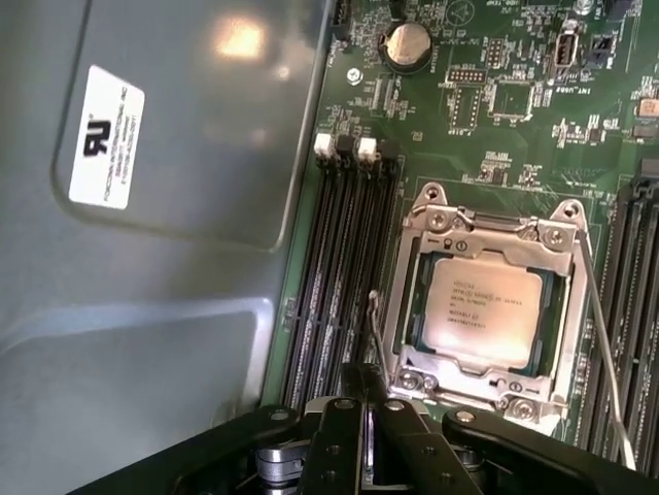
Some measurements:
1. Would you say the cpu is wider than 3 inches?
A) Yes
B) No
B) No
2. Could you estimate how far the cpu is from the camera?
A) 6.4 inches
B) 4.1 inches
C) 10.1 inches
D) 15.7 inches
A) 6.4 inches
